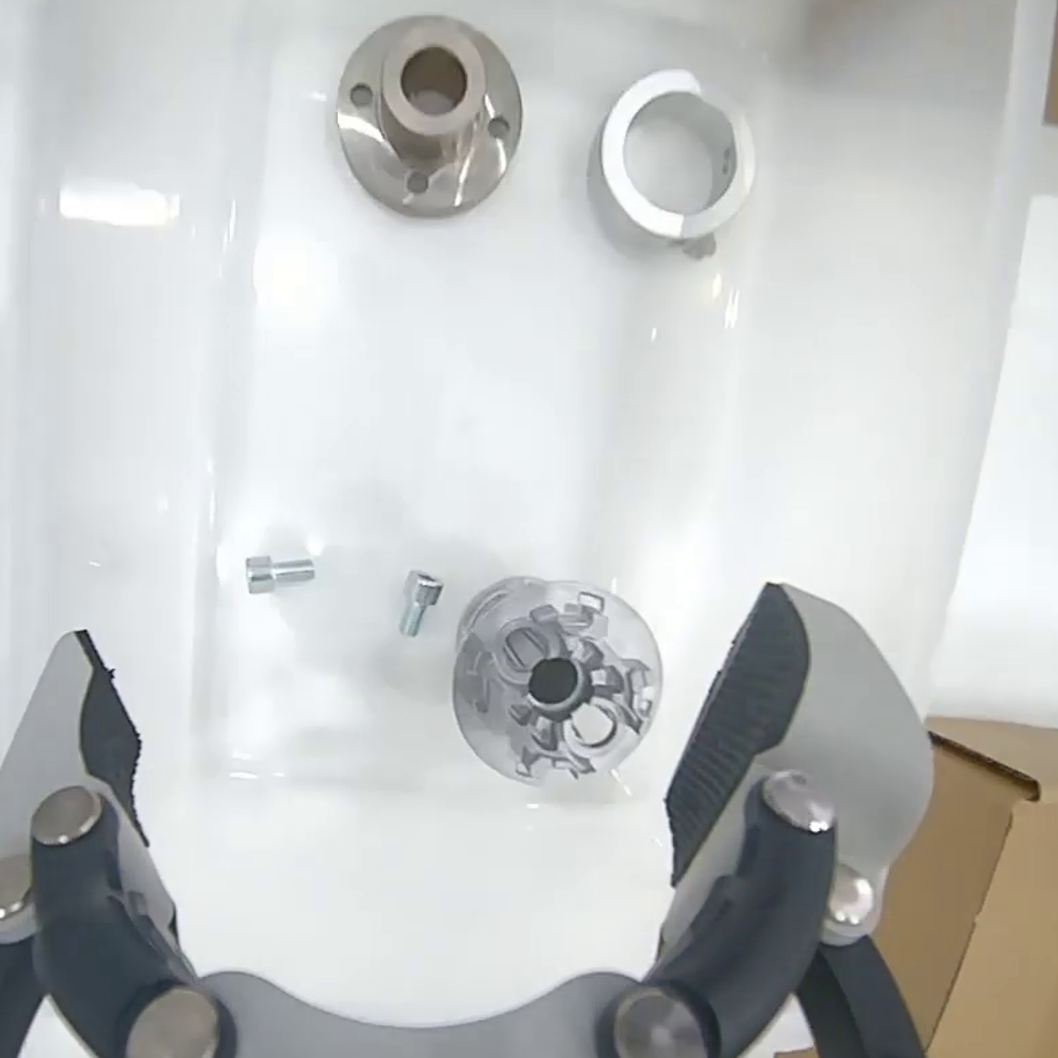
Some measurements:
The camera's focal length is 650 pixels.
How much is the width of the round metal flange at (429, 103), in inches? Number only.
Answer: 2.3
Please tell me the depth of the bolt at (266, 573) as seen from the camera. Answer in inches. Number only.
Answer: 8.7
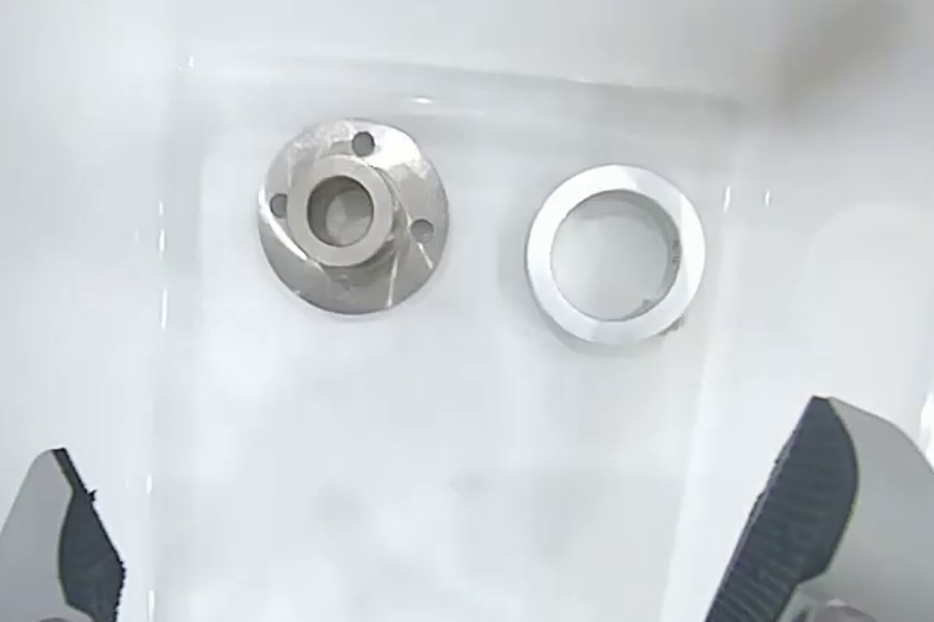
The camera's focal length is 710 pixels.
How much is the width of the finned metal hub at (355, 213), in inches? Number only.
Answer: 2.3
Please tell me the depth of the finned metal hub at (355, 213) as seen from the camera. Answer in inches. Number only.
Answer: 8.2
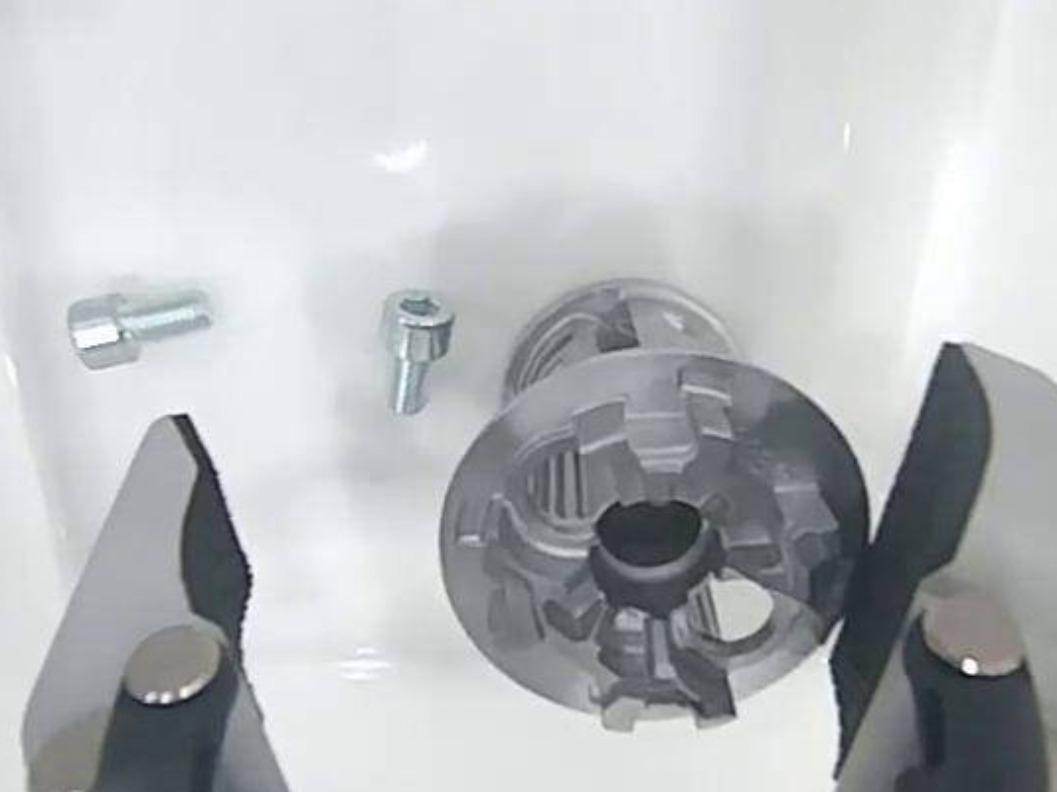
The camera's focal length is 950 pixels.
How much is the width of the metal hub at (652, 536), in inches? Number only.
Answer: 1.8
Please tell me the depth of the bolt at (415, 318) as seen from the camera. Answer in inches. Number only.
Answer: 6.7
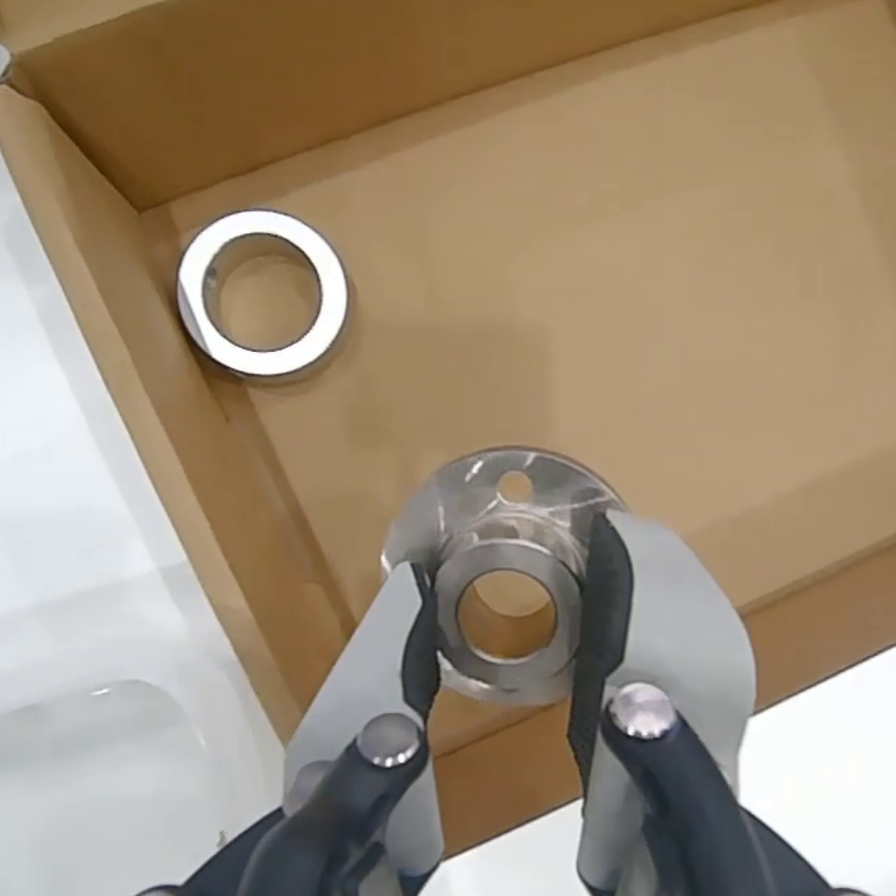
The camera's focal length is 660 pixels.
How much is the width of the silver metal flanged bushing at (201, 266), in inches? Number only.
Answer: 2.0
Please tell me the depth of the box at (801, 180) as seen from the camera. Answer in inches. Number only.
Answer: 9.3
